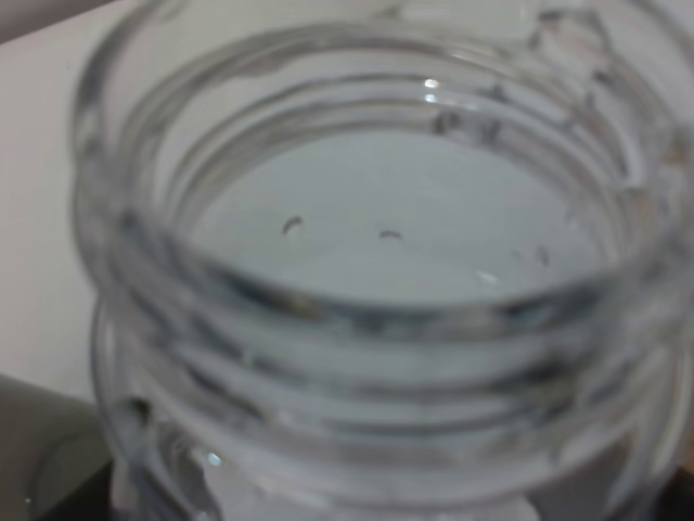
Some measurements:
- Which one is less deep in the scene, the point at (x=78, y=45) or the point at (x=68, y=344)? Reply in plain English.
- Of the point at (x=78, y=45) and the point at (x=68, y=344), nearest the camera position is the point at (x=68, y=344).
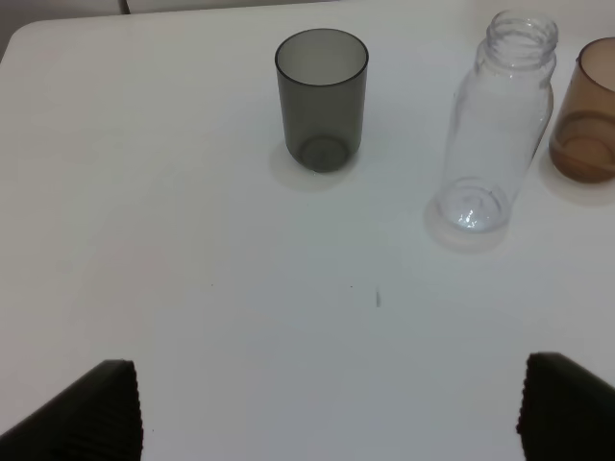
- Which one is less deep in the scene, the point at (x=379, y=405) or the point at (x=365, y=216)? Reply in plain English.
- Of the point at (x=379, y=405) and the point at (x=365, y=216), nearest the camera position is the point at (x=379, y=405).
